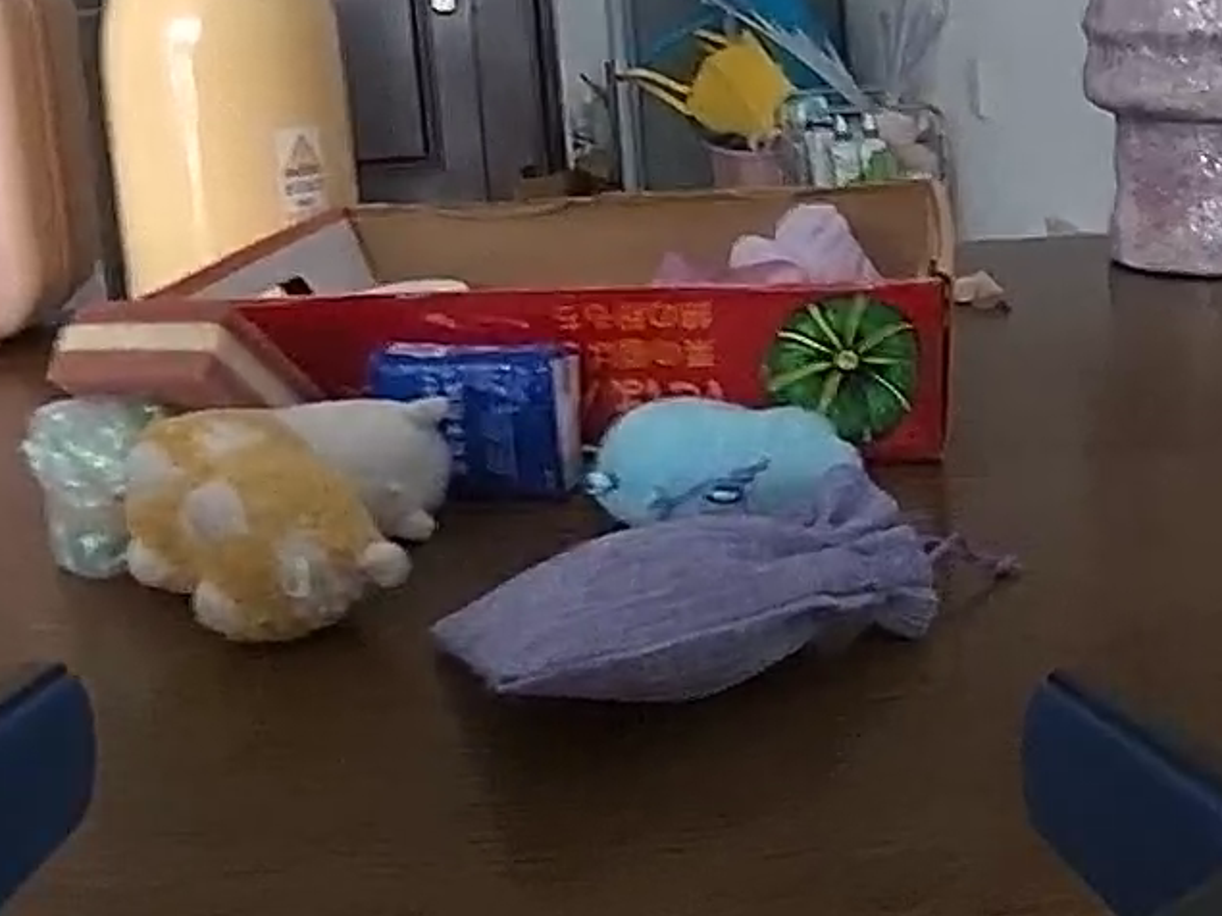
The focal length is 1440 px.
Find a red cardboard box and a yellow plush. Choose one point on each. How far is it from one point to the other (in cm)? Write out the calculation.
Red cardboard box: pixel (897, 353), depth ≈ 51.9 cm
Yellow plush: pixel (245, 518), depth ≈ 40.2 cm
Offset in the image plane ≈ 21.9 cm
Depth offset = 51.9 − 40.2 = 11.7 cm
Distance = √(offset in the image plane² + depth offset²) = √(21.9² + 11.7²) = 24.8 cm
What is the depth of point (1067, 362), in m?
0.64
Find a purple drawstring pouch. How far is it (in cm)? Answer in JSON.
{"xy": [651, 614], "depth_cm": 35.0}
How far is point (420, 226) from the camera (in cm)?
78.9
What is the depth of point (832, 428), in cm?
53.2
